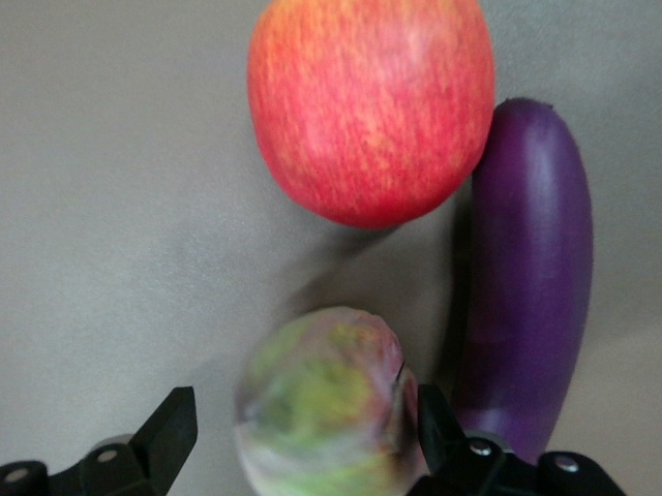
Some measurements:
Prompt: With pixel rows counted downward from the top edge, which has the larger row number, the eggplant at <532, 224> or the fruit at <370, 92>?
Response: the eggplant

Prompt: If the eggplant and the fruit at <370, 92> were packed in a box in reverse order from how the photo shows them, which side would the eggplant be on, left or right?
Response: left

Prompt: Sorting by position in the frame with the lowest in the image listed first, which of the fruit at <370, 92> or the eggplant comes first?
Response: the eggplant

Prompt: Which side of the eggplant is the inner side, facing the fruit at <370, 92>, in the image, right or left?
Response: left

